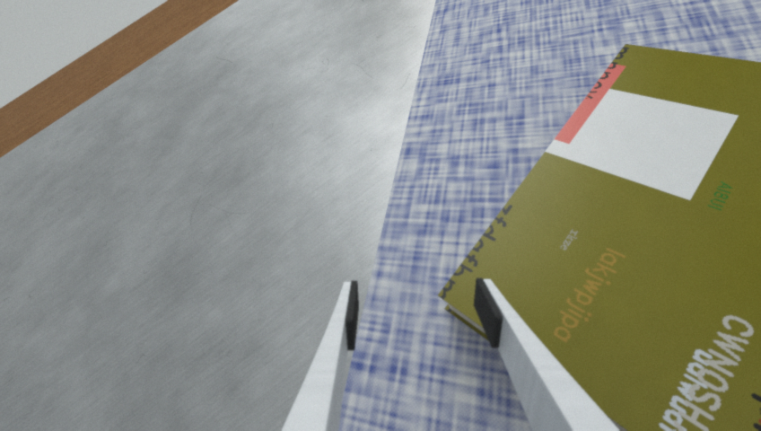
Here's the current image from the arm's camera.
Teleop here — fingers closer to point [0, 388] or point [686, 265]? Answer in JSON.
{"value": "point [686, 265]"}
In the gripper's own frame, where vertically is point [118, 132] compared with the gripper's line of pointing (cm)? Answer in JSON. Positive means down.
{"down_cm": -1.8}
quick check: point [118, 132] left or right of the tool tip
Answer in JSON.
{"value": "left"}
